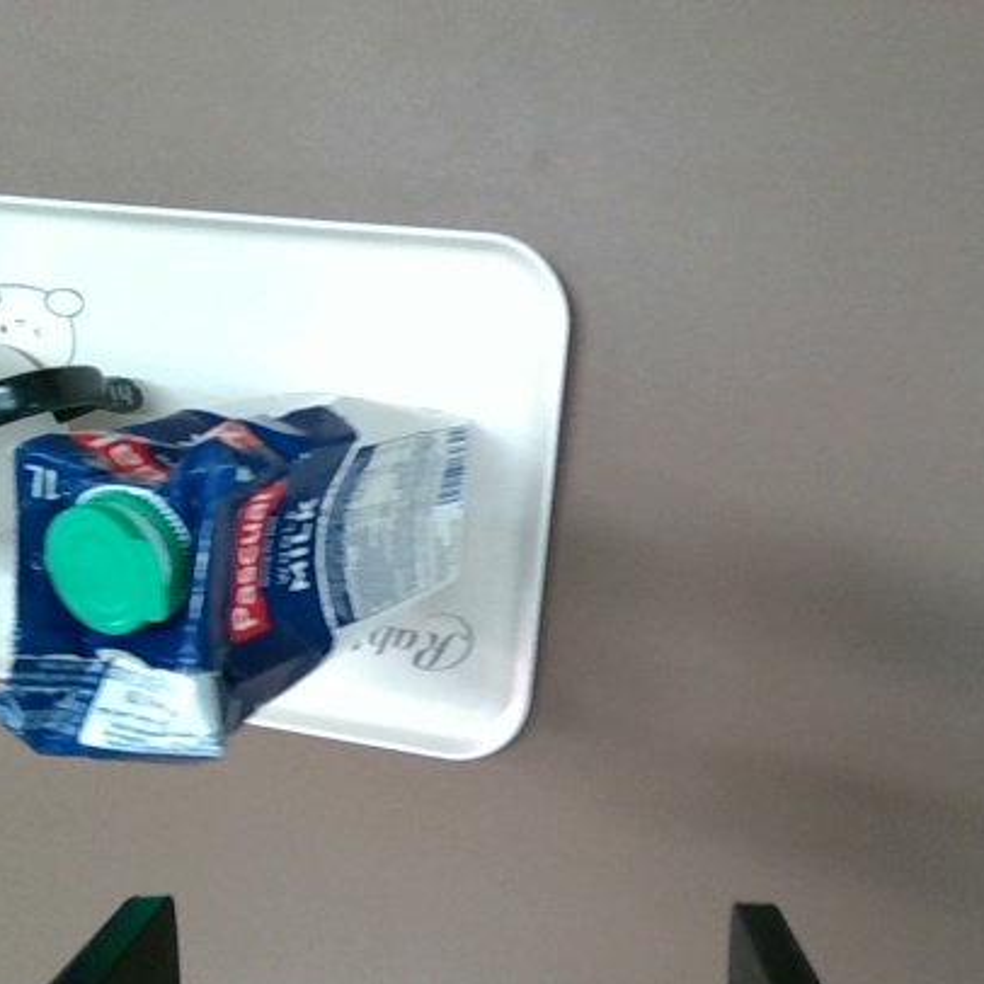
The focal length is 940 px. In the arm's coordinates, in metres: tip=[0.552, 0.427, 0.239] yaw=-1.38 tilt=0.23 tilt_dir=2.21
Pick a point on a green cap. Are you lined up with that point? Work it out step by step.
Green cap: at (117, 551)
Going straight down, the gripper lands at: (611, 606)
Gap right in the image ≈ -0.089 m
Gap up in the image ≈ 0.058 m
Image right, in the arm's axes = (cos(yaw), sin(yaw)) = (cos(-1.38), sin(-1.38)) = (0.190, -0.982)
Image up, in the arm's axes = (-sin(yaw), cos(yaw)) = (0.982, 0.190)
Move = gap right × image right + gap up × image up = -0.089 × (0.190, -0.982) + 0.058 × (0.982, 0.190) = (0.040, 0.098) m
Target = tip + move = (0.552, 0.427) + (0.040, 0.098) = (0.592, 0.525) m
Distance to move = √(0.040² + 0.098²) = 0.106 m
Lined up (within 0.02 m)? 0.106 ≥ 0.02, so no
